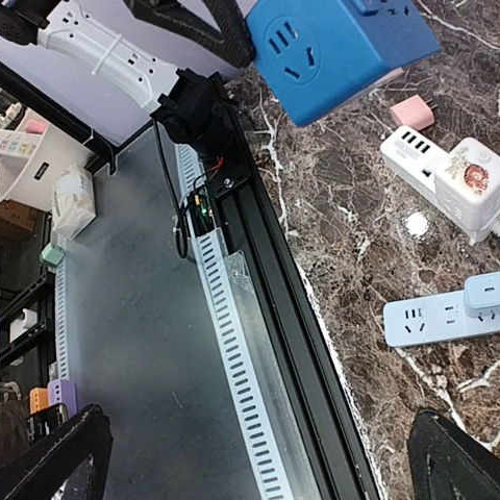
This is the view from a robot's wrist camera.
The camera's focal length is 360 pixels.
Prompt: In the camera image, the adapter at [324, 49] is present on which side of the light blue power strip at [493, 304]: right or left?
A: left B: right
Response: A

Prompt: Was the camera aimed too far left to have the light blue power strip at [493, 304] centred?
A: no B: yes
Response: B

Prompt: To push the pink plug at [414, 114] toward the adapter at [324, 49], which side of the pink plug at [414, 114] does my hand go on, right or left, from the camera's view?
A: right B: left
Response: A

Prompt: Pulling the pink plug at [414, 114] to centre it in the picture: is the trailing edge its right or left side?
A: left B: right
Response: B

